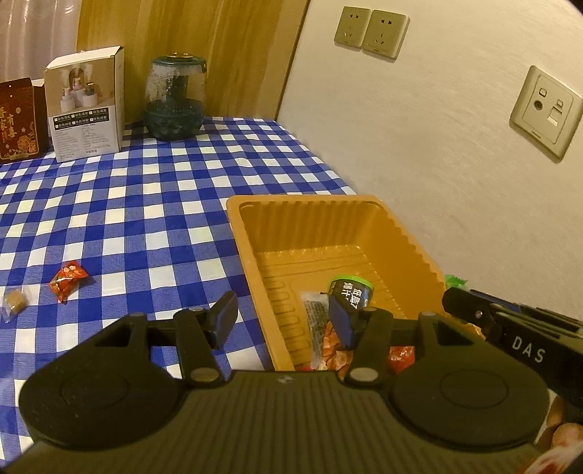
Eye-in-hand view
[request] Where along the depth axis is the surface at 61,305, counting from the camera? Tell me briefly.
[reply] Close to 8 inches.
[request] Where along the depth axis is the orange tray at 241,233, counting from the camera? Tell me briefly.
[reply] Close to 10 inches.
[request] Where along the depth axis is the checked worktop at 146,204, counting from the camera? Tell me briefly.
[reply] Close to 13 inches.
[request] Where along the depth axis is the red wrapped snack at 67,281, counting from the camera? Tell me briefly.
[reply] Close to 8 inches.
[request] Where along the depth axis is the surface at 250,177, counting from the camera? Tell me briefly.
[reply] Close to 17 inches.
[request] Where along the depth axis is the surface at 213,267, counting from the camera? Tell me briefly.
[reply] Close to 11 inches.
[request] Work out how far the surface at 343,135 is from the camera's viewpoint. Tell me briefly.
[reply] 19 inches or so.
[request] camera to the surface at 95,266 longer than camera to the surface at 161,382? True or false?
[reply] true
